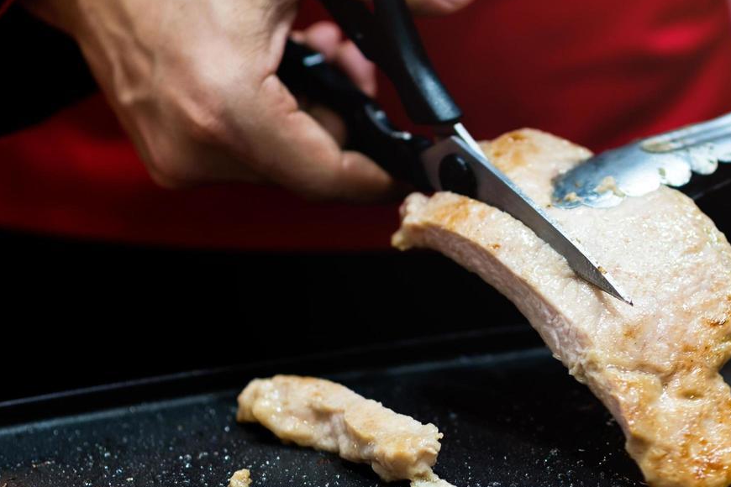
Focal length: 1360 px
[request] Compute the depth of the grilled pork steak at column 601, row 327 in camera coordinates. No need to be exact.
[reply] 50 centimeters.
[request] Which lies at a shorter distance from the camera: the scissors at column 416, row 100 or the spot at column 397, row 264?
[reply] The scissors at column 416, row 100.
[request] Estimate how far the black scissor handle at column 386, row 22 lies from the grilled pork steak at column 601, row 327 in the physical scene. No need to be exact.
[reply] 15 centimeters.
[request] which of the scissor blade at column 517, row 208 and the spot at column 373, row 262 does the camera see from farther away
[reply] The spot at column 373, row 262.
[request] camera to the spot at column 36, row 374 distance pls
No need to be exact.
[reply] 68 centimeters.
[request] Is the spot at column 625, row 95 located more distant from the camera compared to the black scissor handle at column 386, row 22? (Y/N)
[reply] Y.
